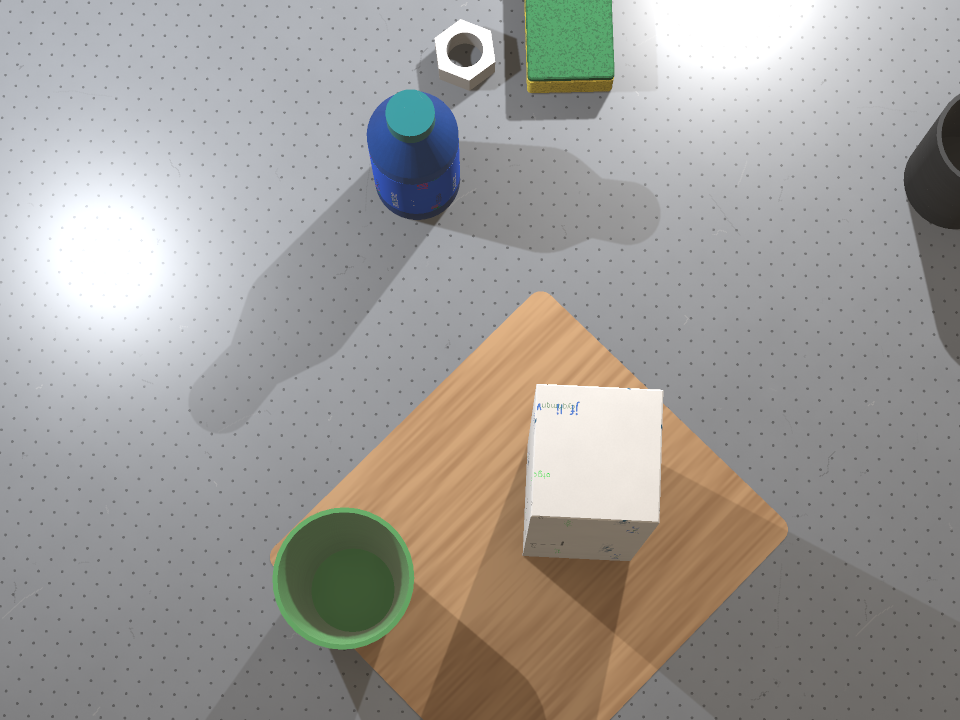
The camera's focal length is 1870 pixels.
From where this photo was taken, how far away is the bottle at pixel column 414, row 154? It's roughly 1.16 metres from the lens.
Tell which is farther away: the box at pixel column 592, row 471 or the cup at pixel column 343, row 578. Probably the cup.
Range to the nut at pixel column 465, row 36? 1.28 metres from the camera.
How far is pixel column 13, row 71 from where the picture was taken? Looks like 1.29 metres.
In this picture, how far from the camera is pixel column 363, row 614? It's about 1.20 metres away.
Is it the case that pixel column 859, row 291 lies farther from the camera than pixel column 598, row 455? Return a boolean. True
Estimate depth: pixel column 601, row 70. Close to 1.25 metres.
